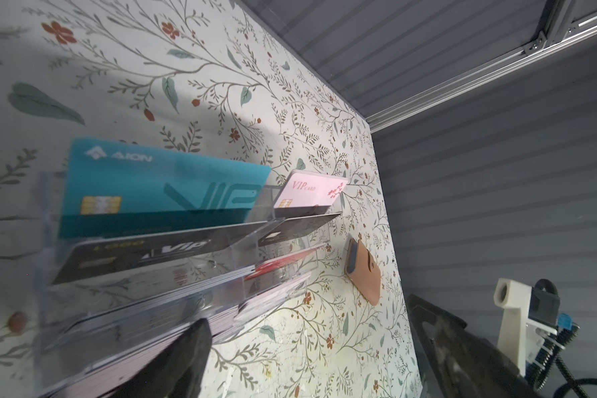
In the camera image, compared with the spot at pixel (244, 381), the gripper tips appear higher.
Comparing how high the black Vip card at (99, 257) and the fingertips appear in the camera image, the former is higher.
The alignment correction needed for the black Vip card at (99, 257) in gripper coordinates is 4 inches left and 1 inch up.
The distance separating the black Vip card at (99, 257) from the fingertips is 4 inches.
